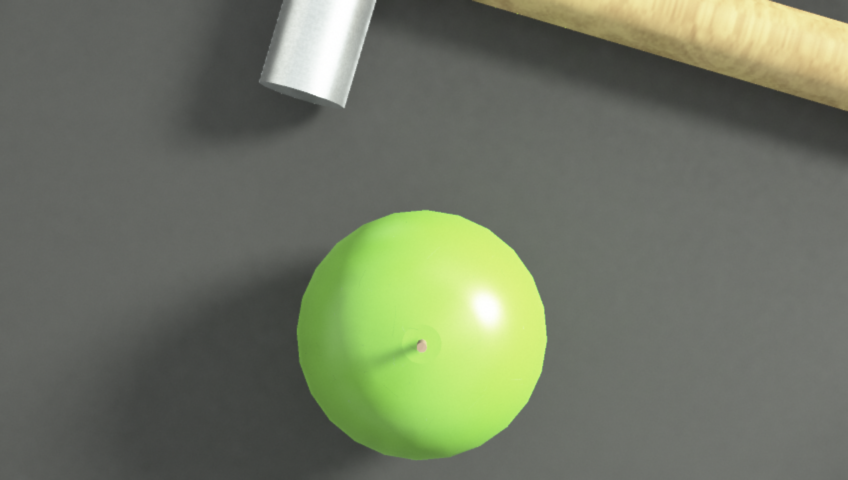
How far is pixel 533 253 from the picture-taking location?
1.130ft

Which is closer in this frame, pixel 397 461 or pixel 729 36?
pixel 729 36

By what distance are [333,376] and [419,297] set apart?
3.2 centimetres

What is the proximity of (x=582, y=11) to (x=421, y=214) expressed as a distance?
0.080m

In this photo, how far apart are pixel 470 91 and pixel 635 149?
5.5 centimetres

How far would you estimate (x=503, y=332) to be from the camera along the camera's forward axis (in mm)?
285

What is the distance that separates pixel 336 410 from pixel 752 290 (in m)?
0.141

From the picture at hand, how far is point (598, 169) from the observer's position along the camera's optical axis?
1.131 feet

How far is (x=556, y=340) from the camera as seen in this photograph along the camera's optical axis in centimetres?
34.4

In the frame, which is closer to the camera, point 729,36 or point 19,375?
point 729,36

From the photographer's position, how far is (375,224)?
0.302 m

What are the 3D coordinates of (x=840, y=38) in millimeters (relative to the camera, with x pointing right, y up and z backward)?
(122, 59, -321)

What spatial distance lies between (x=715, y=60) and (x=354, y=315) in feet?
0.442

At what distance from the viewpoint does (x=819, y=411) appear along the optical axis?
1.129ft

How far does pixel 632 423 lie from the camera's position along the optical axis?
344mm

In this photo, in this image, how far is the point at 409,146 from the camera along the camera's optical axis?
13.56 inches

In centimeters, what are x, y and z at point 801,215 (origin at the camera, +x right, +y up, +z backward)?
(11.9, 0.8, -34.5)

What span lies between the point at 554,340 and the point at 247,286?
0.098 metres

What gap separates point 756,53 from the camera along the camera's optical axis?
0.321 metres

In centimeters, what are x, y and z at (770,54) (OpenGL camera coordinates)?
(10.2, 5.5, -32.1)
